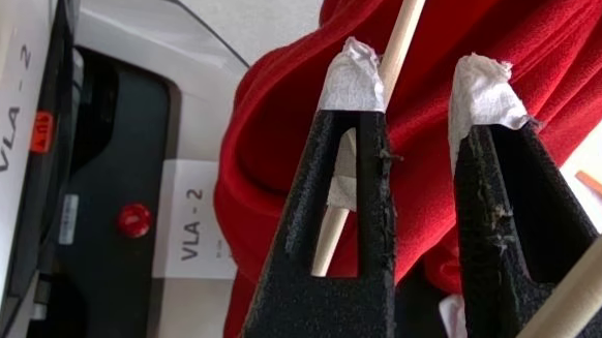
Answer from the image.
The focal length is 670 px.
Q1. The spot at pixel x=18, y=235 further away than the spot at pixel x=202, y=219? Reply YES or NO.
A1. NO

Q2. is the camera less than 20 centimetres away from the spot at pixel x=25, y=245
Reply YES or NO.
A2. NO

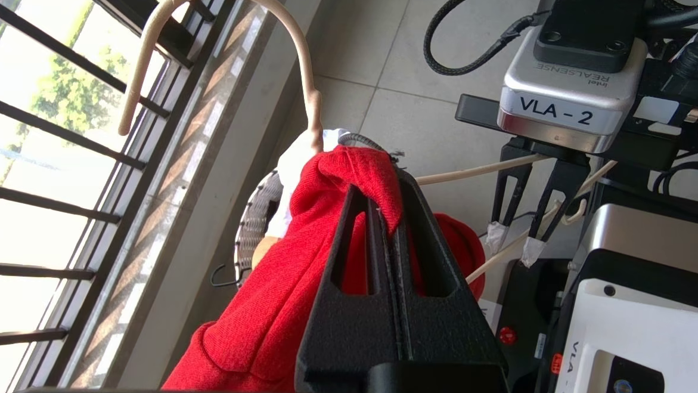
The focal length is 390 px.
Q3. The spot at pixel x=665, y=203 further away than the laundry basket at x=251, y=226? Reply YES or NO.
A3. NO

Q4. is the camera less than 41 centimetres away from the spot at pixel x=21, y=64
Reply YES or NO.
A4. NO

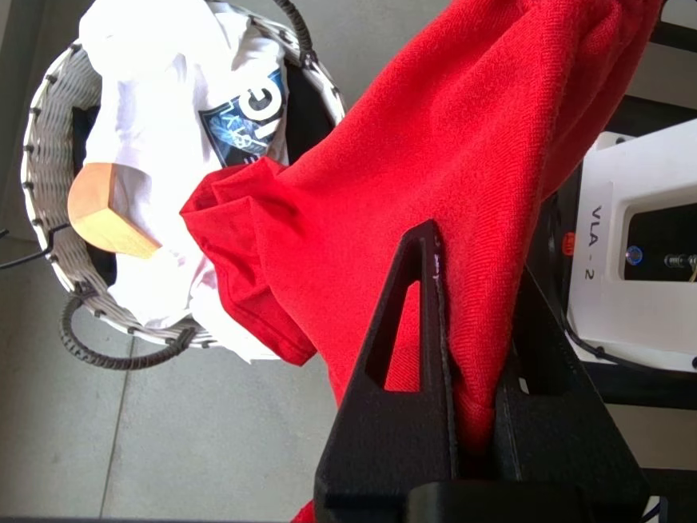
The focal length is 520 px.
Q5. The spot at pixel x=683, y=319 further away than the spot at pixel x=694, y=81? Reply YES or NO.
A5. NO

Q6. is the camera less than 20 centimetres away from the spot at pixel x=642, y=309
Reply YES or NO.
A6. NO

